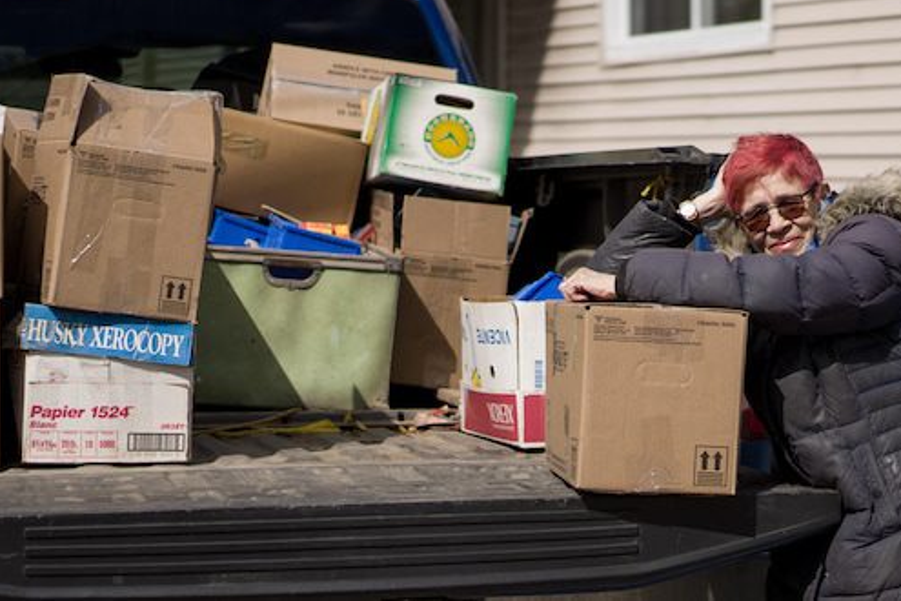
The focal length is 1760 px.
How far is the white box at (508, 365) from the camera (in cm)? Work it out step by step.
Endpoints: (507, 299), (505, 444)
Physical span ≈ 35.0 cm
Span in pixels = √((507 - 505)² + (444 - 299)²) = 145 px
Depth = focal length · physical span / span in pixels = 1760 · 35.0 / 145 = 424.8 cm
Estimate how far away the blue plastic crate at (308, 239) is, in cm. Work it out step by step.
Endpoints: (265, 227), (363, 252)
Physical span ≈ 28.7 cm
Span in pixels = √((363 - 265)² + (252 - 227)²) = 101 px
Depth = focal length · physical span / span in pixels = 1760 · 28.7 / 101 = 500.1 cm
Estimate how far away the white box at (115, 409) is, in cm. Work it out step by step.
Endpoints: (17, 409), (192, 409)
Physical span ≈ 38.3 cm
Span in pixels = 192 - 17 = 175 px
Depth = focal length · physical span / span in pixels = 1760 · 38.3 / 175 = 385.2 cm
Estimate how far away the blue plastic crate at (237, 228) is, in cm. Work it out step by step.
Endpoints: (210, 227), (267, 227)
Physical span ≈ 16.2 cm
Span in pixels = 267 - 210 = 57 px
Depth = focal length · physical span / span in pixels = 1760 · 16.2 / 57 = 500.2 cm
